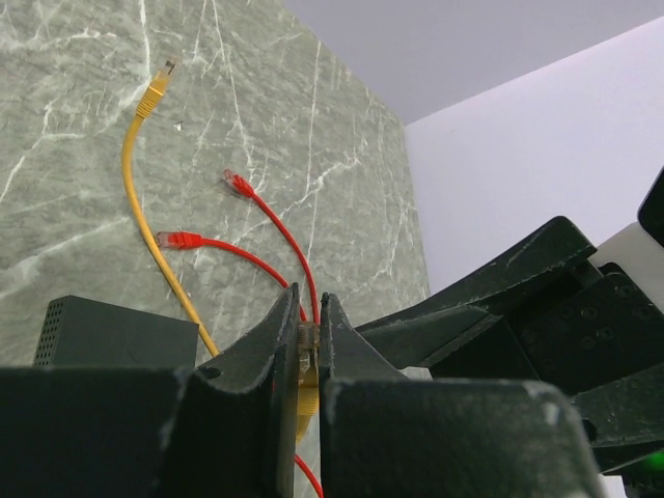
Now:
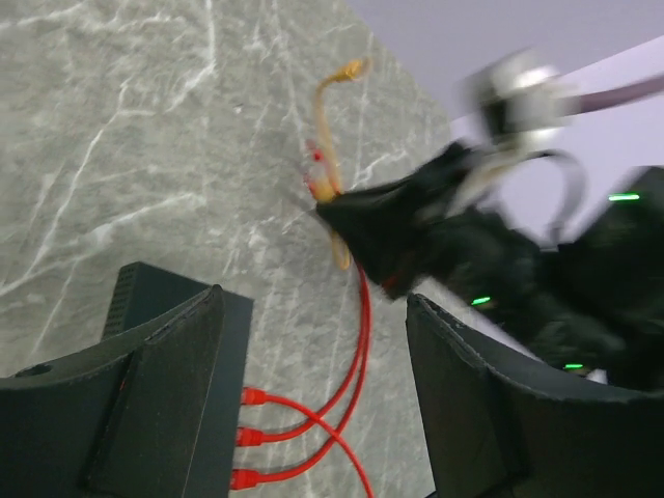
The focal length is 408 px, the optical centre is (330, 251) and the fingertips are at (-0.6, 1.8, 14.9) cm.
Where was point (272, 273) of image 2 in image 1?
[220, 293]
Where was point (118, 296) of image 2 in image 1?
[46, 333]
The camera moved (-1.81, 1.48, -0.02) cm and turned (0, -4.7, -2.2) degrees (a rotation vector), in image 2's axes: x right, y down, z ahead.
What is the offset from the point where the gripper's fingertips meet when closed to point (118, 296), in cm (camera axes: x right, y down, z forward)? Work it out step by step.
Match in image 1: (46, 333)
Lens distortion: small
With the camera's turn undone = (46, 333) rotated by (0, 4.7, 2.2) degrees = (90, 319)
Shift in x = 90 - 118 = -28 px
Pixels from centre = 90 - 330 = -240 px
Depth = (focal length * move right - pixels from centre * move ahead) / shift = (408 * (-1.81) - (-240) * (-0.02)) / (-28) = (-738.48 - 4.8) / (-28) = -743.28 / (-28) = 26.5 cm
Right of the camera ≈ -13.9 cm
Down from the camera ≈ 3.0 cm
Offset = (right, down, depth) - fingertips = (-13.9, 3.0, 26.5) - (-0.6, 1.8, 14.9) = (-13.3, 1.2, 11.6) cm
Between the fingers? no
